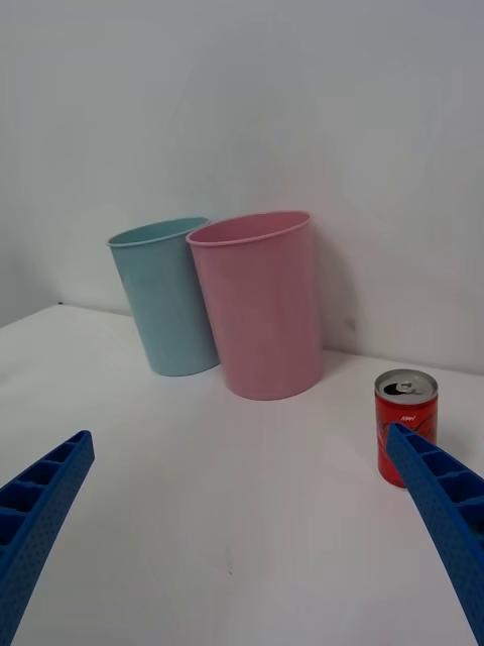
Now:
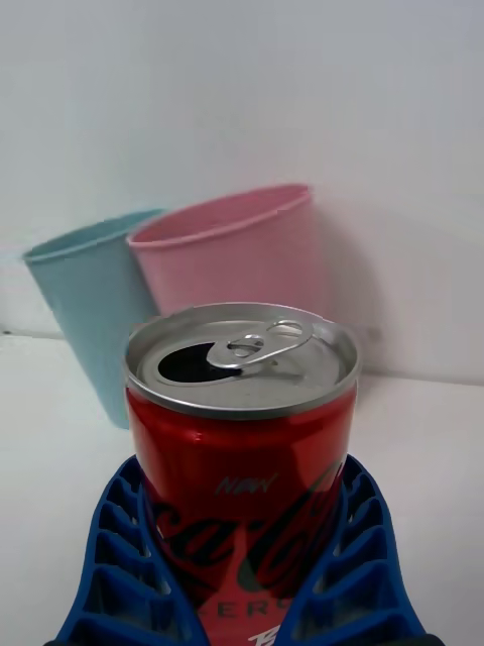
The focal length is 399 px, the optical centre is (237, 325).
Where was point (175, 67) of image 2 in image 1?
[227, 121]
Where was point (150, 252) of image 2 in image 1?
[202, 249]
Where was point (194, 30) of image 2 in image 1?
[242, 100]
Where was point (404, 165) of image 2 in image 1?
[375, 206]
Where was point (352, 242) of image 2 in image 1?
[338, 255]
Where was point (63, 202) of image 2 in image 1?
[126, 203]
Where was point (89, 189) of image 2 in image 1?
[149, 196]
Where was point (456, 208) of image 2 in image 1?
[407, 239]
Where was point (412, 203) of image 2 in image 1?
[379, 232]
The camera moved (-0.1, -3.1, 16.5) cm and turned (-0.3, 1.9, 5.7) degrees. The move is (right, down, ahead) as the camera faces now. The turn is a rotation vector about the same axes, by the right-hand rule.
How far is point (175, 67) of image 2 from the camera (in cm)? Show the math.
In image 1: (227, 121)
Lens distortion: too large to triangulate
Depth by eye: about 38.8 cm
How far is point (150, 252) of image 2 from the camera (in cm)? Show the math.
In image 1: (202, 249)
Lens distortion: small
With the camera's turn undone = (202, 249) rotated by (0.3, -1.9, -5.7) degrees = (181, 251)
Shift in x = 181 - 150 = 31 px
Pixels from centre = 181 - 237 = -56 px
Depth = (focal length * move right - pixels from centre * move ahead) / shift = (399 * (-0.1) - (-56) * 16.5) / 31 = (-39.9 - (-924)) / 31 = 884.1 / 31 = 28.5 cm
